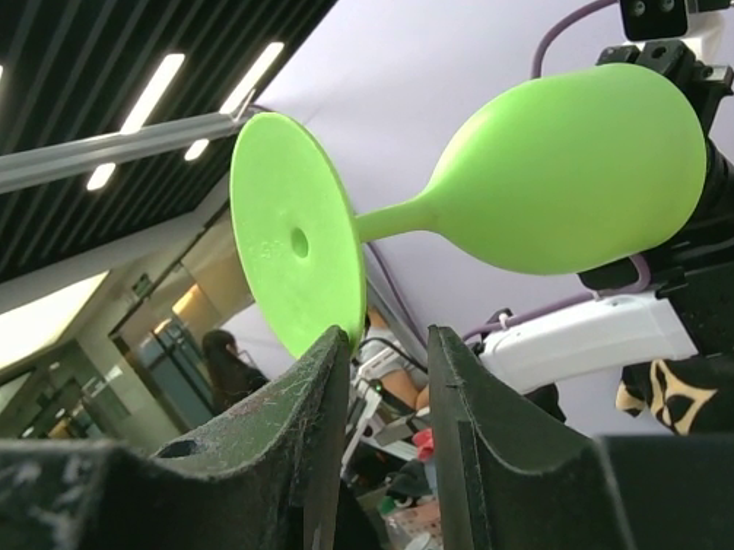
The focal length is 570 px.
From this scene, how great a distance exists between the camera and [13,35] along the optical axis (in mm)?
2067

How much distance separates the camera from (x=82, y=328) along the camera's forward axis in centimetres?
505.0

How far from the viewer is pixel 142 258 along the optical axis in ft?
15.204

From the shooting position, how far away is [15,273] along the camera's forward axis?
398.2 centimetres

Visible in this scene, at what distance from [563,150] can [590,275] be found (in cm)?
25.2

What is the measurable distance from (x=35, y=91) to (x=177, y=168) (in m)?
1.745

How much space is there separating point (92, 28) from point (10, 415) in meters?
3.931

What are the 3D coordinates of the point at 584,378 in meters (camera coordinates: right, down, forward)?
(0.328, 0.156, 0.846)

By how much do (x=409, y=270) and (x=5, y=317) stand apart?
3930 mm

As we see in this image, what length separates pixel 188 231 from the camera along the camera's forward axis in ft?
15.702

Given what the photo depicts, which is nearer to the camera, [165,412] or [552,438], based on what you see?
[552,438]

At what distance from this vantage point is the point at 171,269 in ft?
15.922

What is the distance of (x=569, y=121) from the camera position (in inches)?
7.66

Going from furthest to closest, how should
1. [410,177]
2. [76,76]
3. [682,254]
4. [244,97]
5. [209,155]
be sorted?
[209,155]
[244,97]
[76,76]
[410,177]
[682,254]

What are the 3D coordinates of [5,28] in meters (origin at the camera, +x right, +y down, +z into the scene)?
(-1.252, -0.856, 2.020)

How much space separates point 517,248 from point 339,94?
0.754 meters

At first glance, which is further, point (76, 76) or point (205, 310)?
point (205, 310)

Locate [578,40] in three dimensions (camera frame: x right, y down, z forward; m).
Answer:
(0.261, -0.290, 0.677)

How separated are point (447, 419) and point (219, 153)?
4.506m

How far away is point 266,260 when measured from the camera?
7.19 inches

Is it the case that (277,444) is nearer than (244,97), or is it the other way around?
(277,444)

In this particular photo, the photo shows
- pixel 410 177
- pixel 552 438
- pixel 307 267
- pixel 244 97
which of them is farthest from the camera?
pixel 244 97

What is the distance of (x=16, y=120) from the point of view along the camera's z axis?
248.3 cm
